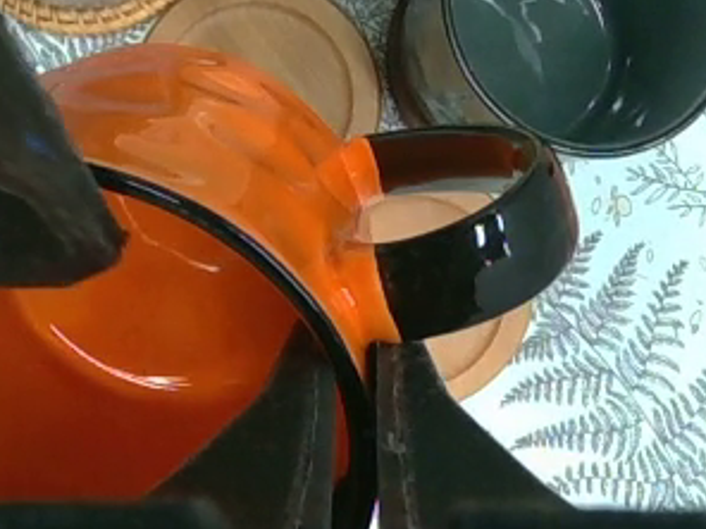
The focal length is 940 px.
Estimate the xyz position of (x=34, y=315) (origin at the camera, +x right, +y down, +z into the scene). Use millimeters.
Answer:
(-59, 9, 175)

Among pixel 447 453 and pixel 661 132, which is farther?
pixel 661 132

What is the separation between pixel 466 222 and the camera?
0.403ft

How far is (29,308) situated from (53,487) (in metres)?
0.033

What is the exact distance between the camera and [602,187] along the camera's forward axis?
0.361 meters

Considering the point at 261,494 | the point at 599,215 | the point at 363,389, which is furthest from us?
the point at 599,215

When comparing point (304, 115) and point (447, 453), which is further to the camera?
point (304, 115)

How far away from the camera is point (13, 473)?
0.534ft

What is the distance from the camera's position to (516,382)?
14.18 inches

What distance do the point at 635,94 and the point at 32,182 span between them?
25.9 cm

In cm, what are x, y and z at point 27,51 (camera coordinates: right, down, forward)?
(-11.7, -7.7, 33.3)

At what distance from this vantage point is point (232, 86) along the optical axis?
6.02 inches

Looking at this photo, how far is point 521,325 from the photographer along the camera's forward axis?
1.157 ft

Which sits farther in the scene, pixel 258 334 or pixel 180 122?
pixel 258 334

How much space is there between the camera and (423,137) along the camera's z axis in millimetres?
167

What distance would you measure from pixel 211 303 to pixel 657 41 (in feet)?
0.645

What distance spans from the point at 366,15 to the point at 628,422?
7.35 inches

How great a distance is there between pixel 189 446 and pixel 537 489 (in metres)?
0.101

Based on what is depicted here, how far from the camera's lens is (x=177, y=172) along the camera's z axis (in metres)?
0.116

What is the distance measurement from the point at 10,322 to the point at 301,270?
79 millimetres

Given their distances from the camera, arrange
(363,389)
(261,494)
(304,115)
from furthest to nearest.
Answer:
(304,115), (363,389), (261,494)

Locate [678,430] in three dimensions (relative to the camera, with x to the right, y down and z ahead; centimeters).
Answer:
(12.8, 6.5, 36.9)

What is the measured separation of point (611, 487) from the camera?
0.366 m
